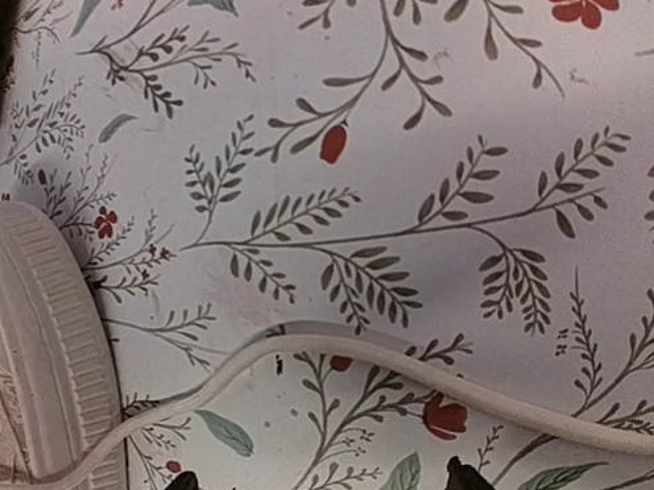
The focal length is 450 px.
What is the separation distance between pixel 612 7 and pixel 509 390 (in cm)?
10.3

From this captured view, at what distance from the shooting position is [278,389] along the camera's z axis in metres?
0.130

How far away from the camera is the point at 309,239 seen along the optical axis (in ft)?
0.414

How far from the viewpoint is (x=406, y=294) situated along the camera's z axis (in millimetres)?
114

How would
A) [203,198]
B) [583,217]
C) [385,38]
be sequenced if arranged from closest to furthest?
[583,217] → [385,38] → [203,198]

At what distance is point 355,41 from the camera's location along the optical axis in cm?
12.0

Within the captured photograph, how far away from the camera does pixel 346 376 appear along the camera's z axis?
0.121 metres

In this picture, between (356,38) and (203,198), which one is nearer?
(356,38)

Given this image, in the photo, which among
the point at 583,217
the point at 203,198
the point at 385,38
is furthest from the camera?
the point at 203,198

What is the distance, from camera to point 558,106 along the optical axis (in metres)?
0.097

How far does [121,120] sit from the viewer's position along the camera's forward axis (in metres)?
0.163

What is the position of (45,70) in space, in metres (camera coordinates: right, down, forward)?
(-0.148, -0.094, 0.194)

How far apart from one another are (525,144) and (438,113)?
0.078 feet

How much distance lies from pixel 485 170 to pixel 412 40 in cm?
4.2

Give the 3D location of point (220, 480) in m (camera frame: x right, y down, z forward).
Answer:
(-0.037, 0.083, 0.141)

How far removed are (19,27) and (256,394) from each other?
0.267m

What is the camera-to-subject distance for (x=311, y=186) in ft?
0.414

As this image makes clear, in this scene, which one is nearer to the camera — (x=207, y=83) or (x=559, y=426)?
(x=559, y=426)

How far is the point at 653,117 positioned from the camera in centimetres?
8.7

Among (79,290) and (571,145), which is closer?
(571,145)

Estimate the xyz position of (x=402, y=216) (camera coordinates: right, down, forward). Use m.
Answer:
(0.019, -0.007, 0.115)

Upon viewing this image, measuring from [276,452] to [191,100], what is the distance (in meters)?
0.121

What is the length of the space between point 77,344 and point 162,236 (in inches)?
2.15
